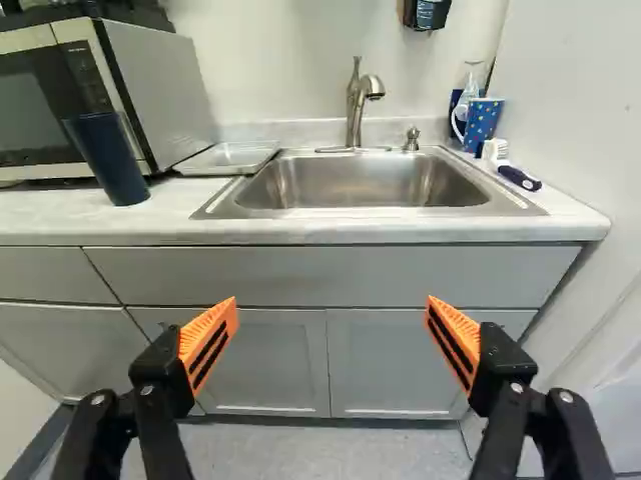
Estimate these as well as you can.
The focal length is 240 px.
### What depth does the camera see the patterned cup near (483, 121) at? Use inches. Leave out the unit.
26.3

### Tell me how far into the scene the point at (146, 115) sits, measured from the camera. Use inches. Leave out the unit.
20.4

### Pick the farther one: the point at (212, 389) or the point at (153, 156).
point at (212, 389)

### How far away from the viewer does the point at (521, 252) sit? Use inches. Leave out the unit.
16.2

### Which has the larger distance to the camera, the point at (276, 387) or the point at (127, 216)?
point at (276, 387)

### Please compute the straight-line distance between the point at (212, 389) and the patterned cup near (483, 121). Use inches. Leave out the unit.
45.8

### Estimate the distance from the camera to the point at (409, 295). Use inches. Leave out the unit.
18.8

